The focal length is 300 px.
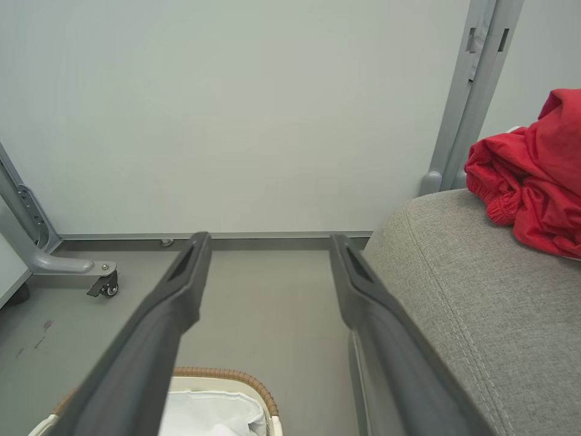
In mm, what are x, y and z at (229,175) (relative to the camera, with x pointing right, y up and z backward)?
(-137, 95, -660)

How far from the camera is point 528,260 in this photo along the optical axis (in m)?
0.27

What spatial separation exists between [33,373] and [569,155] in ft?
2.83

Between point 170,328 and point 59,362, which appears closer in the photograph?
point 170,328

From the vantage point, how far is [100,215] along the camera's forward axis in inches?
28.32

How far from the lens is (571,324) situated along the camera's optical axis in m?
0.22

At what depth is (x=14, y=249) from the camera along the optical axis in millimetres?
599

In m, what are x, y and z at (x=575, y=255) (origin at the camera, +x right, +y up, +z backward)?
(0.234, -0.031, -0.259)

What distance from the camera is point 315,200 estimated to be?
70.0 centimetres

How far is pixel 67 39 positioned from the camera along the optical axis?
0.49 meters

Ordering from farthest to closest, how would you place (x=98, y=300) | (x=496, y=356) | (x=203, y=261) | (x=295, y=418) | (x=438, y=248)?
(x=98, y=300)
(x=295, y=418)
(x=438, y=248)
(x=496, y=356)
(x=203, y=261)

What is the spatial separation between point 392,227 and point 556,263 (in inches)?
6.31

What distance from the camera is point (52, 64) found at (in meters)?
0.51

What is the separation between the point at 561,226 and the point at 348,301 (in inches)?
10.96

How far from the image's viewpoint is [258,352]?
572mm

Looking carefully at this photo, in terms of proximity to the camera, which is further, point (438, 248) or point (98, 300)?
point (98, 300)

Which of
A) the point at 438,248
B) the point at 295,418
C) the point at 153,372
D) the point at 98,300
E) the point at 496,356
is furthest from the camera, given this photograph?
the point at 98,300

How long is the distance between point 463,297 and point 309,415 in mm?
351

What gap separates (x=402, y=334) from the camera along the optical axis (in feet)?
0.23

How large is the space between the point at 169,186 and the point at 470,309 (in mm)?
619

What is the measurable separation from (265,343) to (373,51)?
57.6 cm

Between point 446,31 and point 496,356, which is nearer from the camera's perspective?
point 496,356

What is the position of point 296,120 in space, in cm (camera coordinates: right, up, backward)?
(1.2, 19.4, -59.2)
